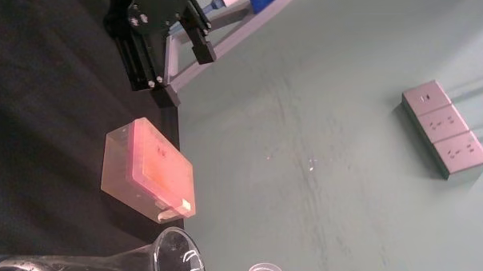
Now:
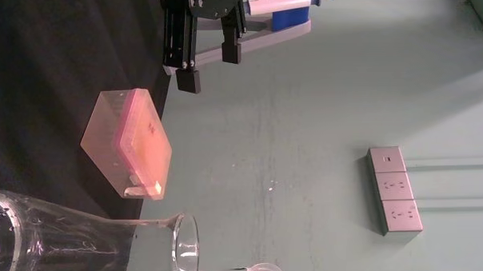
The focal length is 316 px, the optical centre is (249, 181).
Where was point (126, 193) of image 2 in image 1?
[160, 218]
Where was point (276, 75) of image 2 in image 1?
[283, 54]
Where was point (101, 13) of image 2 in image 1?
[84, 62]
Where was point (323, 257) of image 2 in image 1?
[386, 220]
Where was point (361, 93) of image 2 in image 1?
[376, 39]
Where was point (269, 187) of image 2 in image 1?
[309, 167]
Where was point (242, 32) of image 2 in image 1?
[207, 28]
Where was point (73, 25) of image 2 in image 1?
[59, 83]
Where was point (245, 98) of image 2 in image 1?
[261, 88]
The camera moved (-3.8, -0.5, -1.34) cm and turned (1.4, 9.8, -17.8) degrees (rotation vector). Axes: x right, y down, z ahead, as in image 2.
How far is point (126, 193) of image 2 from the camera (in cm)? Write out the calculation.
Same point in image 1: (160, 218)
Lens distortion: small
Corrected for the turn = (160, 218) rotated by (-1.4, -9.8, 17.8) degrees = (90, 189)
Disparity in x = 90 - 126 = -36 px
Pixels from centre = 90 - 249 = -159 px
Depth = (focal length · move right - pixels from centre · move ahead) / disparity = (316 · (-3.8) - (-159) · (-1.34)) / (-36) = (-1200.8 - 213.06) / (-36) = -1413.86 / (-36) = 39.3 cm
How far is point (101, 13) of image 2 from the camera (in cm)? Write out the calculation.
Same point in image 1: (84, 62)
Lens distortion: small
Corrected for the turn = (84, 62) rotated by (-1.4, -9.8, 17.8) degrees = (61, 2)
Disparity in x = 61 - 101 = -40 px
Pixels from centre = 61 - 249 = -188 px
Depth = (focal length · move right - pixels from centre · move ahead) / disparity = (316 · (-3.8) - (-188) · (-1.34)) / (-40) = (-1200.8 - 251.92) / (-40) = -1452.72 / (-40) = 36.3 cm
